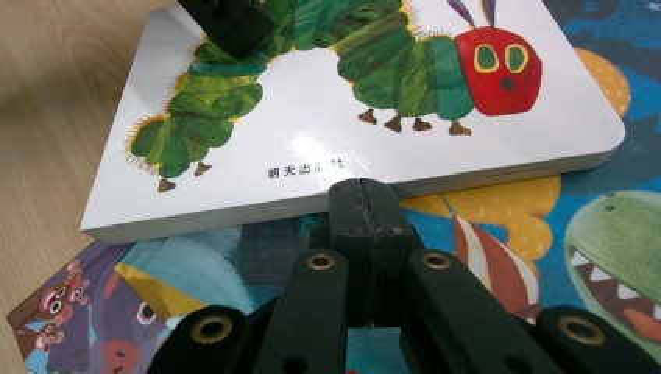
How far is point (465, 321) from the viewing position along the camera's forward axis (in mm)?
51

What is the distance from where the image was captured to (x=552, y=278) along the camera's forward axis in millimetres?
95

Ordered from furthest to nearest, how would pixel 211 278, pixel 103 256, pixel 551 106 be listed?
pixel 103 256
pixel 211 278
pixel 551 106

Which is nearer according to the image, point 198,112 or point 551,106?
point 551,106

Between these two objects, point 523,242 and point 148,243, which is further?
point 148,243

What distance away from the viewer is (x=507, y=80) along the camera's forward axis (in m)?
0.112

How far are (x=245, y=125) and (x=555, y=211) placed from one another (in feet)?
0.332

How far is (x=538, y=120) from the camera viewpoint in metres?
0.102

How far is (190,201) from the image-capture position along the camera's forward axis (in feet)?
0.370

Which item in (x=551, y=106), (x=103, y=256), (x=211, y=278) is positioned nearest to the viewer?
(x=551, y=106)

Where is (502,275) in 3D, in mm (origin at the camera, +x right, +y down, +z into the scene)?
(50, 26, 98)

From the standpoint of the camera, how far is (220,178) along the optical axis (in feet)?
0.331

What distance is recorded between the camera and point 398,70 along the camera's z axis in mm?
113

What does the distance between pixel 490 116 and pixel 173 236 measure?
12.0cm

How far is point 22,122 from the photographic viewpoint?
9.05 inches

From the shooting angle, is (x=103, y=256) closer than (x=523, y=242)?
No

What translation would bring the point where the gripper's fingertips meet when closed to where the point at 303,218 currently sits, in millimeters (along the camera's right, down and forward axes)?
(-18, 4, 3)

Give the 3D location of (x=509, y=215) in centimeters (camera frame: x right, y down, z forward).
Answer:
(5.6, 0.9, 10.5)

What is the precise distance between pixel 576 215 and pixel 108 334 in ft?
0.532

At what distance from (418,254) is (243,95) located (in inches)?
3.36

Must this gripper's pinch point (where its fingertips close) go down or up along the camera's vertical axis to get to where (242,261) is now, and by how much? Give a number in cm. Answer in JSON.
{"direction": "down", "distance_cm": 1.9}

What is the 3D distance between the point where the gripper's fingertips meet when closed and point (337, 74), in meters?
0.047

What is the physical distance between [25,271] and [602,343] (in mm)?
228

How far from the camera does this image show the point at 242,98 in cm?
12.1

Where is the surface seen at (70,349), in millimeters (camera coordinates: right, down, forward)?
(-94, 59, 122)

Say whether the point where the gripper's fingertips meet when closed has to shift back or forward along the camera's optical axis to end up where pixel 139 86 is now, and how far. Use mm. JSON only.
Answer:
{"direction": "forward", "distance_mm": 35}

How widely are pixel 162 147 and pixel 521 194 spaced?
0.120 m
